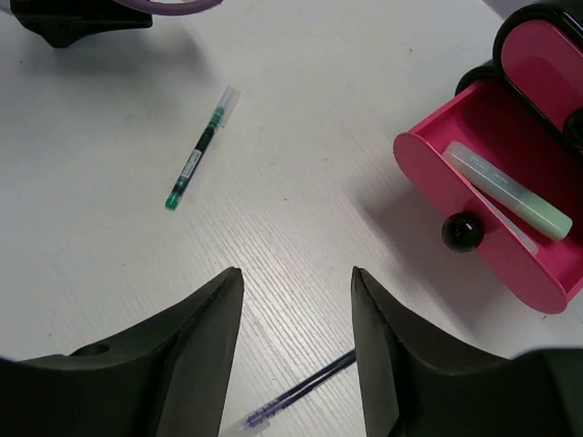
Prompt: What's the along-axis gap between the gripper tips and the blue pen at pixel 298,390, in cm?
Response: Approximately 2.3 cm.

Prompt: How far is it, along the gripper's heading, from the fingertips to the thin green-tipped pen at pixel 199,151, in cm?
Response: Still 21.1 cm.

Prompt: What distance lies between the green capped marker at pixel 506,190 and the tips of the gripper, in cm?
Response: My estimate: 25.0 cm.

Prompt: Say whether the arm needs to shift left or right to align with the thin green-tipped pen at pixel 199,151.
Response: Left, no doubt.

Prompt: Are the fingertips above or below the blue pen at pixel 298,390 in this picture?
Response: In the picture, the fingertips are above the blue pen at pixel 298,390.

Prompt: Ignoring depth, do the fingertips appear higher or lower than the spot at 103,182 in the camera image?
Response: In the camera image, the fingertips appear lower than the spot at 103,182.

